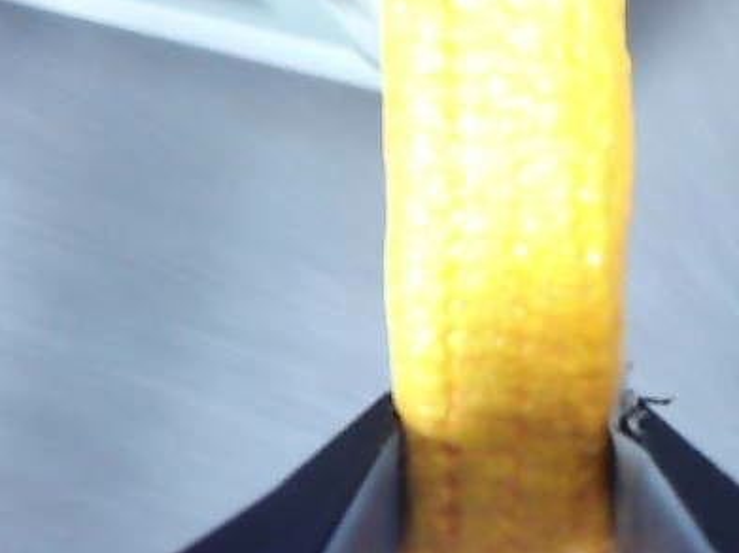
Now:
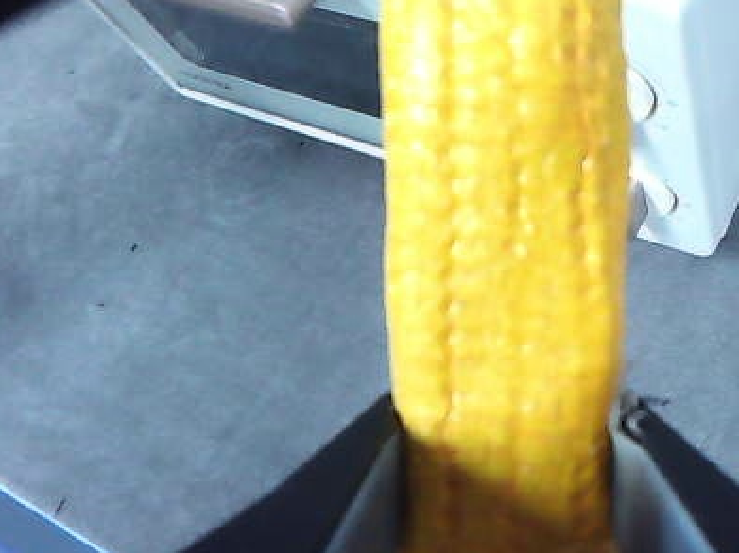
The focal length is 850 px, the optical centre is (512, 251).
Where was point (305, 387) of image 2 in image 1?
[95, 345]
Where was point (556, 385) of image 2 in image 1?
moved
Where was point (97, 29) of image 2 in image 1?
out of view
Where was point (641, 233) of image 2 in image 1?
hidden
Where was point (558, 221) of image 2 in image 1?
moved
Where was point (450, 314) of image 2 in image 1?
moved
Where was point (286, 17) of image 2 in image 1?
out of view
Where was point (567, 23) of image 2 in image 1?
moved
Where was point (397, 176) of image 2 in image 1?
moved
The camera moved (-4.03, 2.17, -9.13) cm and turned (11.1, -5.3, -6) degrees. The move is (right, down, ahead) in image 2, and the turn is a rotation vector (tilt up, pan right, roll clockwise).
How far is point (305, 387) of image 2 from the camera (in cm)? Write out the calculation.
Match in image 1: (95, 345)
Lens distortion: small
Corrected for the turn = (95, 345) rotated by (-11.1, 5.3, 6) degrees = (160, 469)
Disparity in x = 160 - 305 = -145 px
Pixels from centre = 160 - 512 = -352 px
Depth = (focal length * move right - pixels from centre * move ahead) / disparity = (850 * (-4.03) - (-352) * (-9.13)) / (-145) = (-3425.5 - 3213.76) / (-145) = -6639.26 / (-145) = 45.8 cm
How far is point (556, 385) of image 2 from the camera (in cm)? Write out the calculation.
Match in image 1: it moved, so can't triangulate
Depth by eye ~ 11.5 cm
